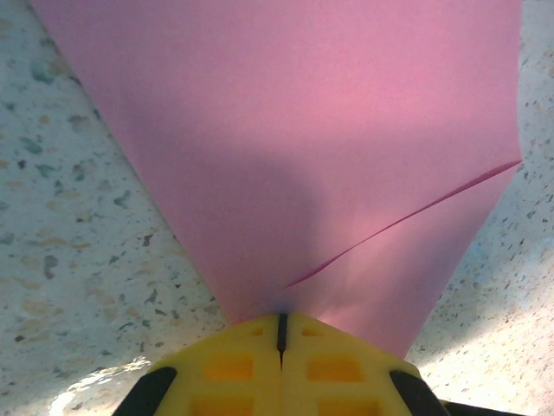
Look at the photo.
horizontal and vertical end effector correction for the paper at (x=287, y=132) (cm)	right: 0 and up: 5
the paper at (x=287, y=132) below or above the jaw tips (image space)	above
